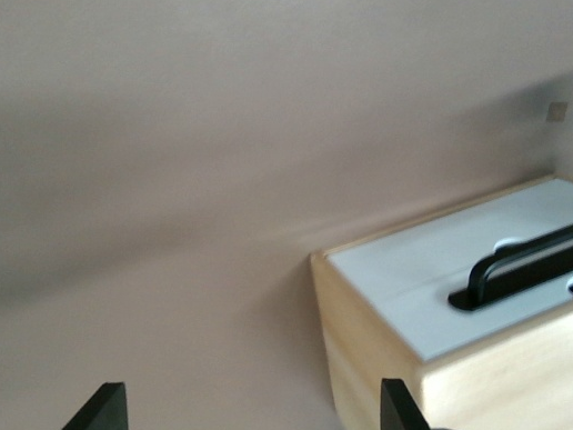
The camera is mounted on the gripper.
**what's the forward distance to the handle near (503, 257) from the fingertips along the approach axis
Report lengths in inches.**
~7.7 inches

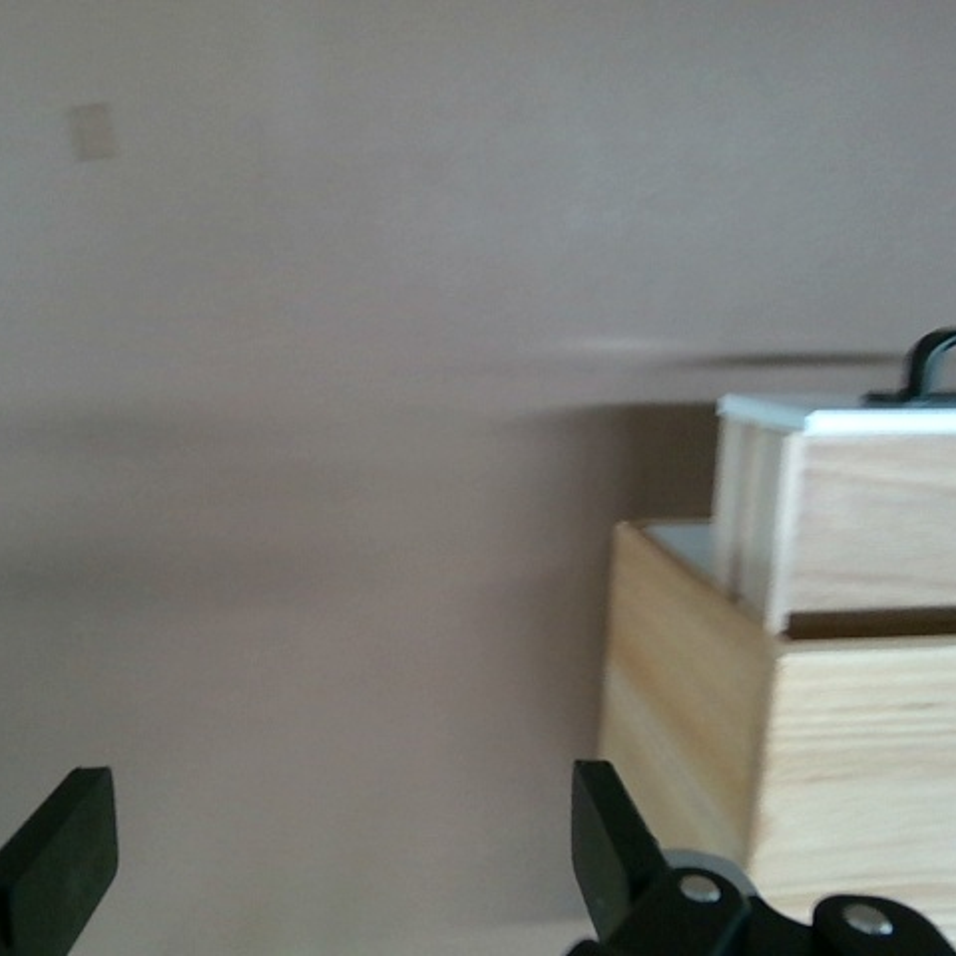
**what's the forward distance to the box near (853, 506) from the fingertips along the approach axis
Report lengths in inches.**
~7.8 inches

